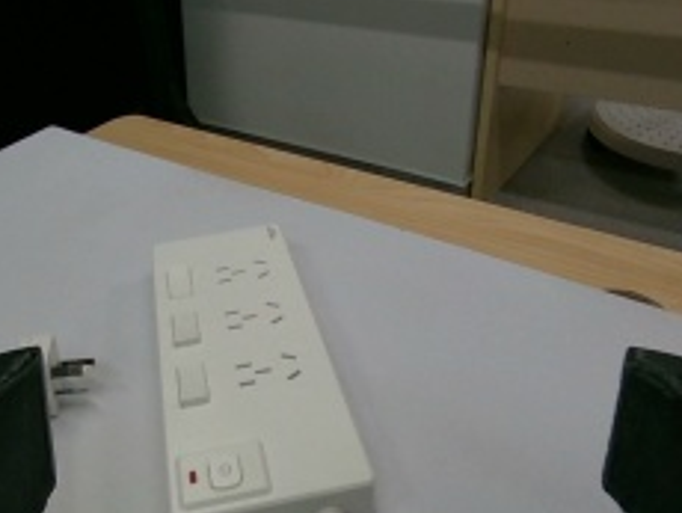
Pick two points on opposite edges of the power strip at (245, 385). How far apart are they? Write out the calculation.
Physical span ≈ 8.0 cm
Edge pixels: (165, 400), (329, 370)
Apparent span = √((329 − 165)² + (400 − 370)²) = 167 px
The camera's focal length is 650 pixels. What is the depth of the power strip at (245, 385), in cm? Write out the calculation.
Depth = focal length × physical span ÷ apparent span = 650 × 8.0 ÷ 167 = 31.1 cm
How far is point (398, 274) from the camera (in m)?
0.413
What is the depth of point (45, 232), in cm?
49.6
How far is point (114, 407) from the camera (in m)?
0.346
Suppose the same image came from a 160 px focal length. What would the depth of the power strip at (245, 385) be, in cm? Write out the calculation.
Depth = focal length × physical span ÷ apparent span = 160 × 8.0 ÷ 167 = 7.7 cm
